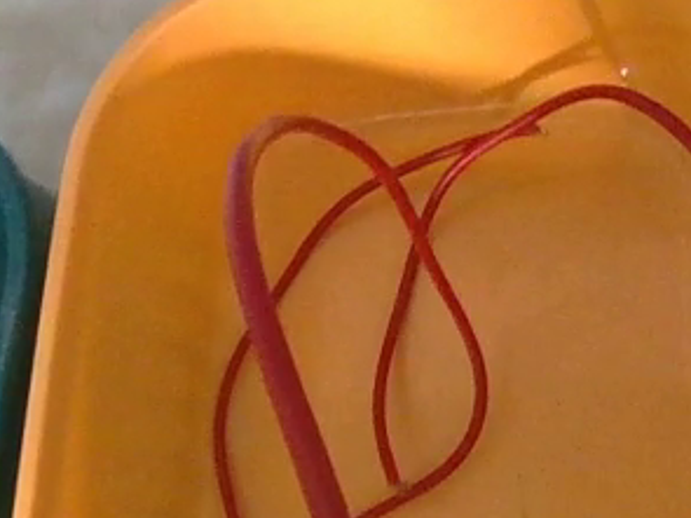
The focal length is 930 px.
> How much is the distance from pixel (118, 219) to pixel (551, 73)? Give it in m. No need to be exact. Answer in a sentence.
A string stretched from pixel (118, 219) to pixel (551, 73) would measure 0.11 m.
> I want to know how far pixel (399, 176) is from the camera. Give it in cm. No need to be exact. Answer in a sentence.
Pixel (399, 176) is at a depth of 25 cm.
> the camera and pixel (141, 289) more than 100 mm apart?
Yes.
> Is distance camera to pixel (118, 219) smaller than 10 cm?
No.
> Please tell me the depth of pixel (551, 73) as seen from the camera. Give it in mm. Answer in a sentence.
Pixel (551, 73) is at a depth of 228 mm.
